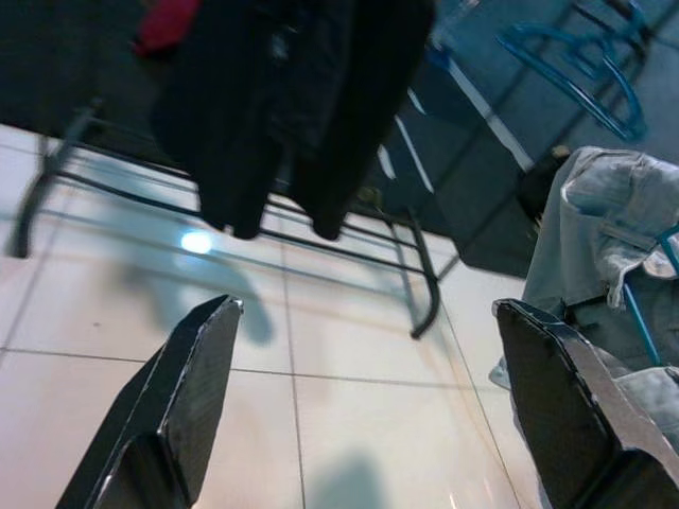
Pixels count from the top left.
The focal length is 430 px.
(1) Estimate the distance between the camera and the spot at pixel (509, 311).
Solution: 10.5 centimetres.
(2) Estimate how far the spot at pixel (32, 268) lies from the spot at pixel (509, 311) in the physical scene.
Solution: They're about 97.0 centimetres apart.
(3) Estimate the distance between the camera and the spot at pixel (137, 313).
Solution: Somewhere near 87.6 centimetres.
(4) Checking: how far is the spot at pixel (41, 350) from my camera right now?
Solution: It's 76.7 centimetres away.
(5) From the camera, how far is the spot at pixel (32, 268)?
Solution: It's about 83.3 centimetres away.
